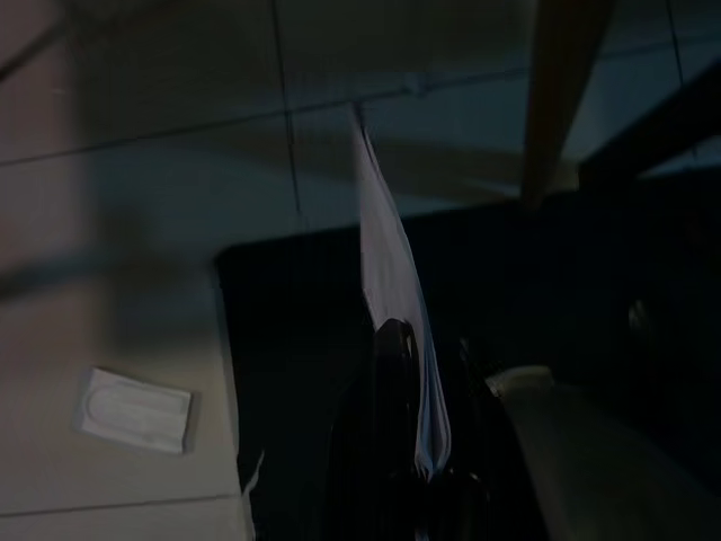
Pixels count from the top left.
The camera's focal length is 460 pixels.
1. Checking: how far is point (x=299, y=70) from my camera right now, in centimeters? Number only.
70.6
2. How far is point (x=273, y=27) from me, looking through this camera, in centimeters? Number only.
72.1
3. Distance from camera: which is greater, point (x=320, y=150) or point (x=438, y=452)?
point (x=320, y=150)
